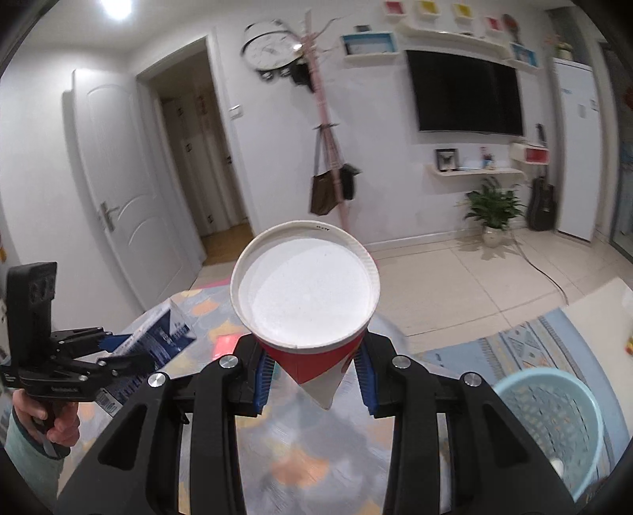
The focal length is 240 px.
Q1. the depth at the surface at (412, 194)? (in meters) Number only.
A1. 1.704

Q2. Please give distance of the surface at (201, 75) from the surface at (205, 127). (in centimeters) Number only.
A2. 75.7

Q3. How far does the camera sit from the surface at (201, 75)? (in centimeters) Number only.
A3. 219.5

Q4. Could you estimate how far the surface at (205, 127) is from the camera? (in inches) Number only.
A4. 107.1

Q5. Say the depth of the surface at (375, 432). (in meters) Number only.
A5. 0.187

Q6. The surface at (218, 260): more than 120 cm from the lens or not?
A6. yes

